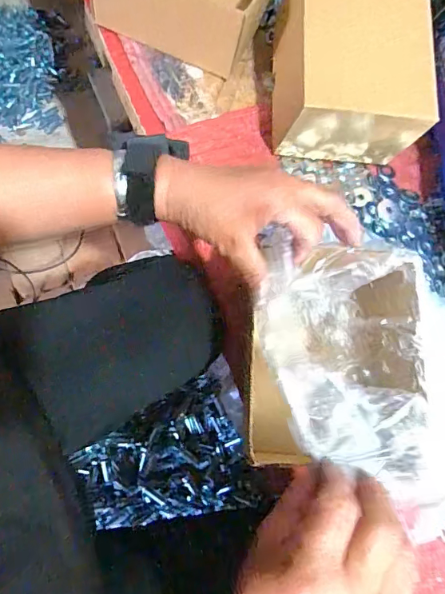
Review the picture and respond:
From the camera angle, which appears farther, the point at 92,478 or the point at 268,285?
the point at 92,478

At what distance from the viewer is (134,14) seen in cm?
61.4

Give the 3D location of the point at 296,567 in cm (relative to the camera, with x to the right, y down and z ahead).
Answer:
(3.8, 14.7, 26.0)

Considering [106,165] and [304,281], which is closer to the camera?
[106,165]

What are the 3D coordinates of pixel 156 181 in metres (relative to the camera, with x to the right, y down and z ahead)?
(-0.051, -0.086, 0.320)

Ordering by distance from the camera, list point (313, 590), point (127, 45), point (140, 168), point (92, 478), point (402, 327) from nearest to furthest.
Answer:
point (313, 590) < point (140, 168) < point (402, 327) < point (127, 45) < point (92, 478)

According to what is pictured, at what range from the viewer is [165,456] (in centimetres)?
71.1

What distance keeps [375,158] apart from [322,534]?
0.393m

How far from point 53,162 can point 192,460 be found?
1.804 ft

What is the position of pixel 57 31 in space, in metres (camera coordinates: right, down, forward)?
(-0.402, -0.642, 0.999)

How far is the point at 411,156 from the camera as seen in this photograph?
552 millimetres

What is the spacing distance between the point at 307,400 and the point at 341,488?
5.9 centimetres

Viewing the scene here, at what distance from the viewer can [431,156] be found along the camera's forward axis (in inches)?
21.45

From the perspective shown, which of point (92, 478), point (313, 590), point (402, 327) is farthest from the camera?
point (92, 478)

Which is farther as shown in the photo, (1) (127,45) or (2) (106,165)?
(1) (127,45)

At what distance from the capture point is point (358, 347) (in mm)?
382

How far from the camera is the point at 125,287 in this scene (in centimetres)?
43.8

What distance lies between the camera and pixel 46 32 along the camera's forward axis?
98.3 centimetres

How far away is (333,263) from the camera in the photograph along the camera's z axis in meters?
0.369

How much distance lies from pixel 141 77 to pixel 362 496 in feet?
1.557

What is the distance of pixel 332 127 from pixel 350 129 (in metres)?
0.019

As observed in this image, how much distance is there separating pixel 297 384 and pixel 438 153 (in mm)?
367

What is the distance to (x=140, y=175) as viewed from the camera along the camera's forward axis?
31.9cm
